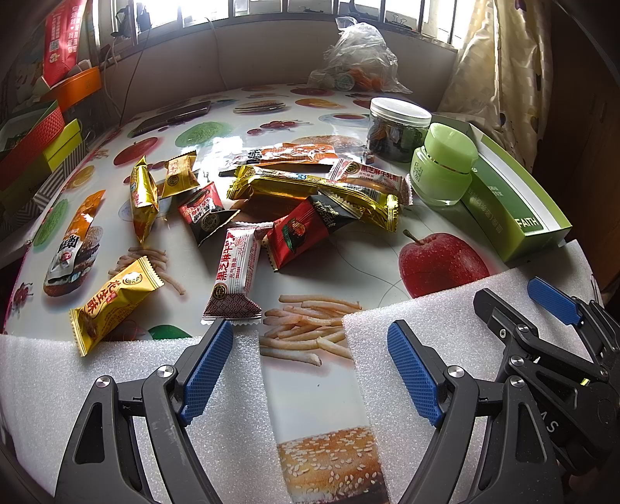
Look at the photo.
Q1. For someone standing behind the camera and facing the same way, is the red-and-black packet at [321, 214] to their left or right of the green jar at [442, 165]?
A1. left

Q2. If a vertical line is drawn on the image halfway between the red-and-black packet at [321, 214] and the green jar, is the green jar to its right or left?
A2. right

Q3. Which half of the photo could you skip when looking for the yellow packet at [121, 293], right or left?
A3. right

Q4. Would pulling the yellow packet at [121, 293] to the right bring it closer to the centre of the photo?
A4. yes

